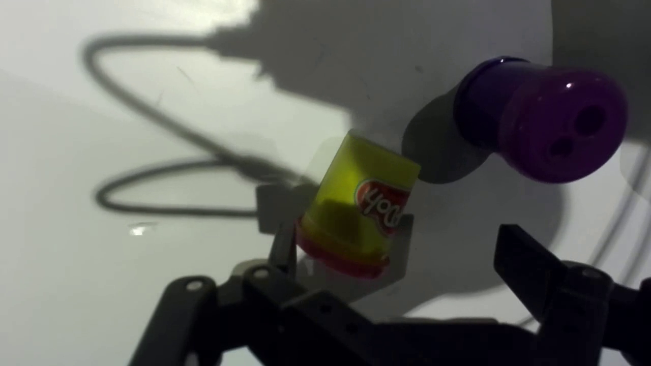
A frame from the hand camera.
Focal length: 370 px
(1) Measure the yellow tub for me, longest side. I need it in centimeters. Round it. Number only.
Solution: 6
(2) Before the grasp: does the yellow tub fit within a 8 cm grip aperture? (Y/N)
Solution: Y
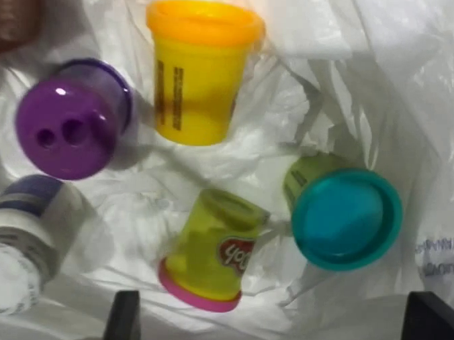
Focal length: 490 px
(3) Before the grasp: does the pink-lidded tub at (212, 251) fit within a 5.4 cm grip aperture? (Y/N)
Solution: Y
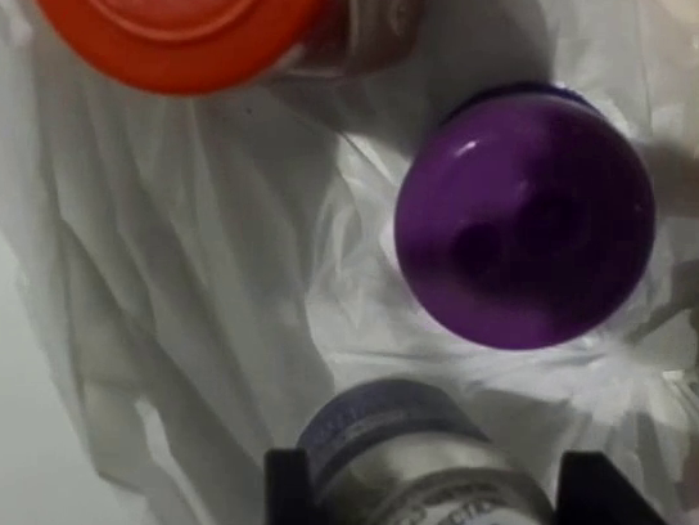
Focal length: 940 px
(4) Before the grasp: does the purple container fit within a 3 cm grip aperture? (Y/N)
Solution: N
